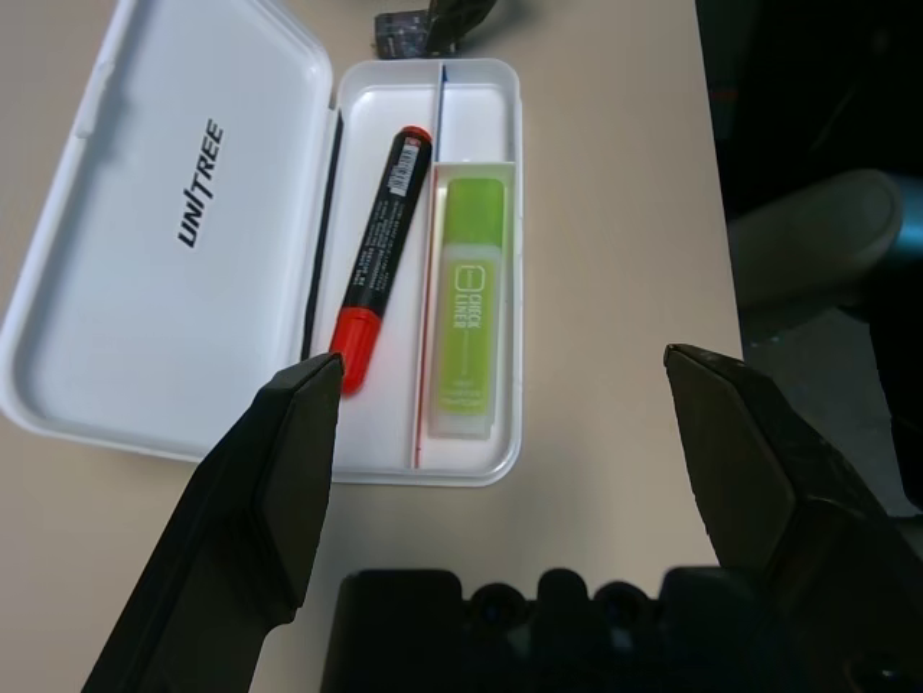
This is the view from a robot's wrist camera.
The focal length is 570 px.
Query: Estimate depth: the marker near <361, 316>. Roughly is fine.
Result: ~0.22 m
